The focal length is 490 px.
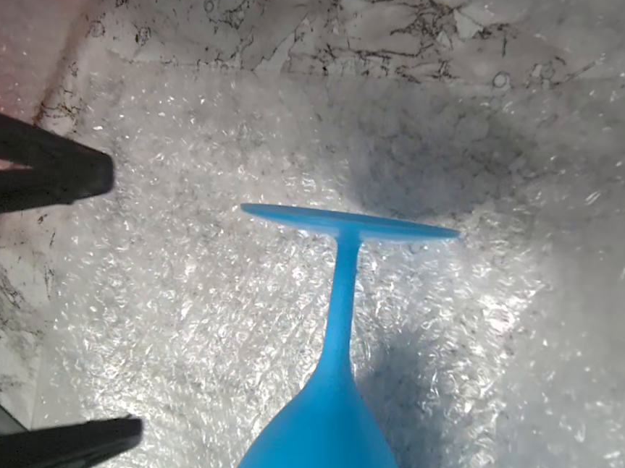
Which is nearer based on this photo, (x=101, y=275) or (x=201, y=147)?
(x=201, y=147)

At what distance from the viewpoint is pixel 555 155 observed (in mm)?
175

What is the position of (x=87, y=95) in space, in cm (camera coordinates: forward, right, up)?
(31.3, -13.2, 7.5)

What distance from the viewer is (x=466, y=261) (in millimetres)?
192

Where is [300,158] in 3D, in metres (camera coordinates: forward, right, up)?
(0.234, -0.005, 0.032)

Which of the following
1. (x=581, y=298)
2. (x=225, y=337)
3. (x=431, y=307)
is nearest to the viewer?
(x=581, y=298)

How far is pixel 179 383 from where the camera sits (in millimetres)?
276

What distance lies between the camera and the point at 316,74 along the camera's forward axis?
0.23 metres

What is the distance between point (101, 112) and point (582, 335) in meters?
0.28

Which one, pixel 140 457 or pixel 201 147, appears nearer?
pixel 201 147

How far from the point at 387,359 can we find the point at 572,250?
0.09 metres

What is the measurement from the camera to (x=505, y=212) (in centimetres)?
18.4

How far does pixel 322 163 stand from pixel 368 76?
4.1cm

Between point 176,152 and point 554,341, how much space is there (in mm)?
208

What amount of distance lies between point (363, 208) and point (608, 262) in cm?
10.0

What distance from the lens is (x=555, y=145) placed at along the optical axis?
6.89 inches

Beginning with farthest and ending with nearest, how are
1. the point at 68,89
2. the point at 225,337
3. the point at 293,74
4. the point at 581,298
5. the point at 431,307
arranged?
the point at 68,89, the point at 225,337, the point at 293,74, the point at 431,307, the point at 581,298

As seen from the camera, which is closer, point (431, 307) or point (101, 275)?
point (431, 307)

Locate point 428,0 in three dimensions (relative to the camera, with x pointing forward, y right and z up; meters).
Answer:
(0.201, 0.048, 0.088)

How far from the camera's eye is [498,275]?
0.608 feet

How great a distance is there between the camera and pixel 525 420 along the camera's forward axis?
0.18m

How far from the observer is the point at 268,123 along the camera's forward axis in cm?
24.4

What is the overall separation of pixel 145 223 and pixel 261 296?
0.285 ft
